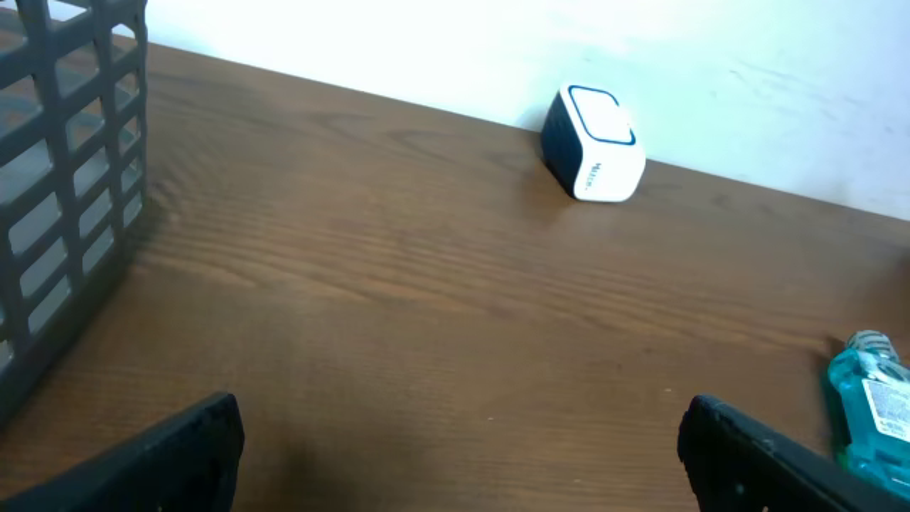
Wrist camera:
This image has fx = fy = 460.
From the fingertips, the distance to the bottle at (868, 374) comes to 40.8 centimeters.
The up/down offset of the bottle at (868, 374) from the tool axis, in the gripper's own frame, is 16.3 centimeters down.
